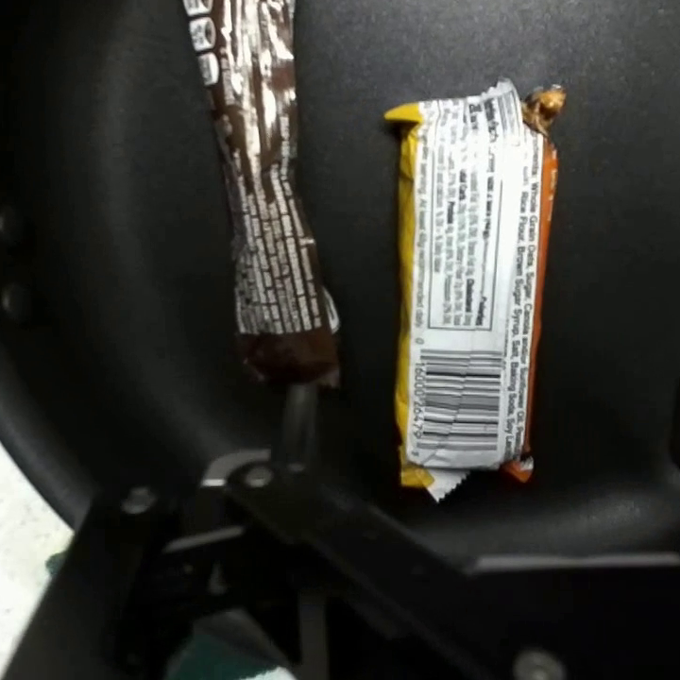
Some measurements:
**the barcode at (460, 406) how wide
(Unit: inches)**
0.9 in.

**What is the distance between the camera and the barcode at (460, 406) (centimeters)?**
20.2 cm.

